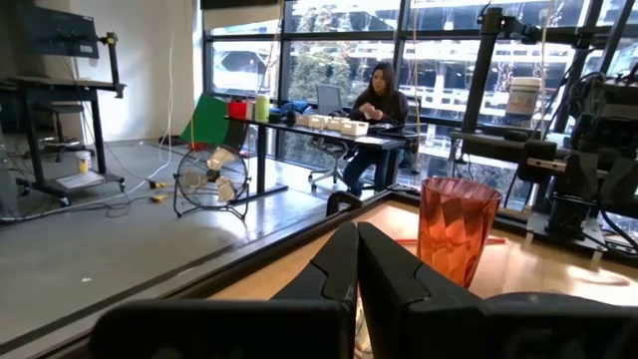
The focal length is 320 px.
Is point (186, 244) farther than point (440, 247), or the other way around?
point (186, 244)

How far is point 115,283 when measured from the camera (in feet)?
5.859

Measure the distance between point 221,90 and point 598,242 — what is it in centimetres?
507.6

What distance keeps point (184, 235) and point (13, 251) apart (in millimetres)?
1006

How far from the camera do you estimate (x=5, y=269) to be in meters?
1.840

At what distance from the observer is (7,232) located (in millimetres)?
2246

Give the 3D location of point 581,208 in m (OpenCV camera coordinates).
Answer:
(0.502, 0.051, 0.616)

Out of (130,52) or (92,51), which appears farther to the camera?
(130,52)

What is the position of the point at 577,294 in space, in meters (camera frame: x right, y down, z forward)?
(0.379, 0.166, 0.473)

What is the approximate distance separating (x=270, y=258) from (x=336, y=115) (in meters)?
3.079

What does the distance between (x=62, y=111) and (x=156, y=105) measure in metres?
1.407

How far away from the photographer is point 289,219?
279.4 centimetres

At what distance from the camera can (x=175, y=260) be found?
2059 mm

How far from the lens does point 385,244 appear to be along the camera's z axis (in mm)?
86

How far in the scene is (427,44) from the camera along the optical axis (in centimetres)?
331.1

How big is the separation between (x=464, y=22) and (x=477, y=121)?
8.197 feet

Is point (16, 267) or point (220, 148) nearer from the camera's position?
point (16, 267)

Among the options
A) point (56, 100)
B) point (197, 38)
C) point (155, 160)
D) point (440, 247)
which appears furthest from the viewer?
point (197, 38)

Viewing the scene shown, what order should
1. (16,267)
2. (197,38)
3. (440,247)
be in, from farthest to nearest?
(197,38) → (16,267) → (440,247)

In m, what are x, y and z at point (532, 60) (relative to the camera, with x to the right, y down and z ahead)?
(1.852, -1.073, 2.802)

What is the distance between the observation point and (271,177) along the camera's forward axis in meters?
3.929

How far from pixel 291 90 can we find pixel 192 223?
7.934 feet

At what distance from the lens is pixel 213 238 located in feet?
7.792
